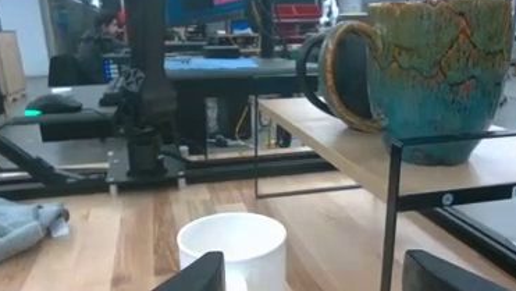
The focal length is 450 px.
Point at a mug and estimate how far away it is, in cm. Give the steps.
Location: (438, 39)
Edges: (318, 80), (508, 65)
Size in the image = √((508 − 318)² + (80 − 65)²) = 191 px
Actual size ≈ 12.6 cm
Distance = focal length × actual size / size in the image = 450 × 12.6 / 191 = 29.7 cm
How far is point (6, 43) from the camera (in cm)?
394.9
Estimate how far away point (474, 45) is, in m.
0.287
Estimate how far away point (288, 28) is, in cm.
454.6
